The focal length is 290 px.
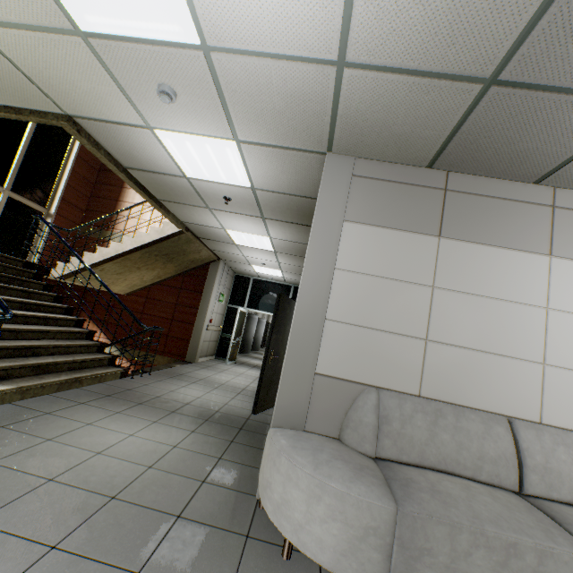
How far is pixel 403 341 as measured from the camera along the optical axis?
8.57 feet

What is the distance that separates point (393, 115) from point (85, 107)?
3.16m

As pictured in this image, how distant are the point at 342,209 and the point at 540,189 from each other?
6.31 ft

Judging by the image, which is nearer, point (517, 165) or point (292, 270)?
point (517, 165)

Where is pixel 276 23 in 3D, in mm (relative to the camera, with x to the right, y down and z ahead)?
(-66, -1679, 1830)

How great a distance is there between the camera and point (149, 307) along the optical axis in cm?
903

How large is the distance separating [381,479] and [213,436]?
7.62ft

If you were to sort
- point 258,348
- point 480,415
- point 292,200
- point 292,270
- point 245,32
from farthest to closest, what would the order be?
point 258,348 > point 292,270 > point 292,200 > point 480,415 > point 245,32

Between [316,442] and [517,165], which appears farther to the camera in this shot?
[517,165]

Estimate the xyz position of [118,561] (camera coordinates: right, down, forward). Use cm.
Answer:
(-92, 151, 157)

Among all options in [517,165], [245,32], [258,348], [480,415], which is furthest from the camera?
[258,348]

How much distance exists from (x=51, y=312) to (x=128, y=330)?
390cm

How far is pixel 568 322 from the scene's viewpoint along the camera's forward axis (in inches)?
100

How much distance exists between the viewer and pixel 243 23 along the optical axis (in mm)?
1872

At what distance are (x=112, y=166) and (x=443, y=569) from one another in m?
5.31

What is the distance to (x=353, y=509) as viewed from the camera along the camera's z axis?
64.6 inches

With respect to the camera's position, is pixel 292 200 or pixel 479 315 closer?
pixel 479 315

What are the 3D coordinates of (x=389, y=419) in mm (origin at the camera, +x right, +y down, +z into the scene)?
(825, 1060, 2285)

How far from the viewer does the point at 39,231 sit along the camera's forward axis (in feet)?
27.9

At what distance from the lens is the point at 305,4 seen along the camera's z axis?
1688 mm

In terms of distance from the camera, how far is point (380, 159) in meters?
2.90

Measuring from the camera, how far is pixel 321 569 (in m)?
1.81

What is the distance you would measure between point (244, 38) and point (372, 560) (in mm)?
3309
